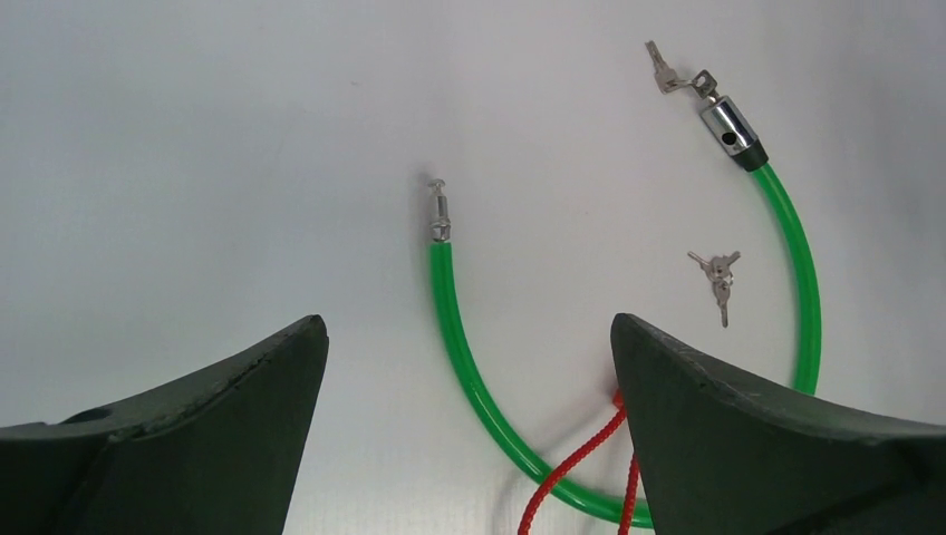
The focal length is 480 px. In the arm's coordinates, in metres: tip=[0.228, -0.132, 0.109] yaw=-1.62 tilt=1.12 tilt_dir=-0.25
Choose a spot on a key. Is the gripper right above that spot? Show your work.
Key: pixel (721, 289)
Spot straight below the gripper: (393, 340)
Gap right in the picture: about 0.229 m
Gap up in the picture: about 0.038 m
Picture right, in the arm's axes = (cos(yaw), sin(yaw)) = (cos(-1.62), sin(-1.62)) = (-0.049, -0.999)
Picture up, in the arm's axes = (-sin(yaw), cos(yaw)) = (0.999, -0.049)
Move = gap right * picture right + gap up * picture up = 0.229 * (-0.049, -0.999) + 0.038 * (0.999, -0.049) = (0.027, -0.231) m
Goal = tip + move = (0.228, -0.132) + (0.027, -0.231) = (0.255, -0.363) m
Distance to move = sqrt(0.027^2 + (-0.231)^2) = 0.233 m
Lined up (within 0.02 m)? 0.233 >= 0.02, so no
